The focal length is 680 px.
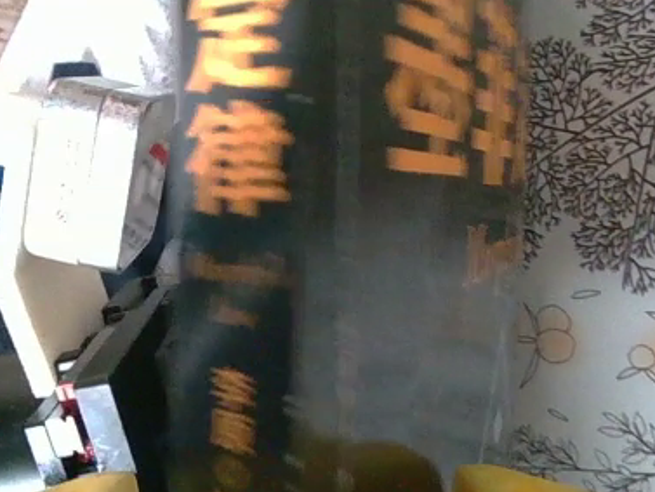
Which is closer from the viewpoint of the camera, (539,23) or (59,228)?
(59,228)

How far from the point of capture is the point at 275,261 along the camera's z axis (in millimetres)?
72

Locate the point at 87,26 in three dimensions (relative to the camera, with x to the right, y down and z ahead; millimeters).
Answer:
(-161, -146, 443)

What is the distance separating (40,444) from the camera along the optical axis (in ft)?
0.486

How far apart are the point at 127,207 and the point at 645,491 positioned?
137 millimetres

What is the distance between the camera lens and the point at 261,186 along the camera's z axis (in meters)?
0.070

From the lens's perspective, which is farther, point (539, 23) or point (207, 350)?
point (539, 23)

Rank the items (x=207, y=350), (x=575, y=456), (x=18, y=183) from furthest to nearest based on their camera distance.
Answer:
(x=575, y=456), (x=18, y=183), (x=207, y=350)

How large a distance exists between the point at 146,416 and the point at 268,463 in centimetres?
8.8

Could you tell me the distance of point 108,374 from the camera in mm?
148

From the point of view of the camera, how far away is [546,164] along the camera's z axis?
179 millimetres

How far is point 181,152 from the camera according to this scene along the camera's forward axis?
0.238 feet

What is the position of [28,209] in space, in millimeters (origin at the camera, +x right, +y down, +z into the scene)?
(-70, -9, 155)

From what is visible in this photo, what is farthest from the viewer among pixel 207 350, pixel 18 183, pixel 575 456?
pixel 575 456

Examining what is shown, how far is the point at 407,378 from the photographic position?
0.093m

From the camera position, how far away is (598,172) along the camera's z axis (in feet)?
0.552

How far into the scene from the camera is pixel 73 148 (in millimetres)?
151

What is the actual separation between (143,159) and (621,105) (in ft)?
0.372

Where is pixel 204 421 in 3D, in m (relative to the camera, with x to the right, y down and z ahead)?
(-0.014, 0.020, 0.077)

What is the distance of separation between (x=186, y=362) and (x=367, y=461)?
0.027 metres

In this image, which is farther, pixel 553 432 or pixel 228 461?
pixel 553 432

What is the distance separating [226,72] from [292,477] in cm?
4.6

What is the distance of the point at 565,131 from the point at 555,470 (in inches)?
3.43
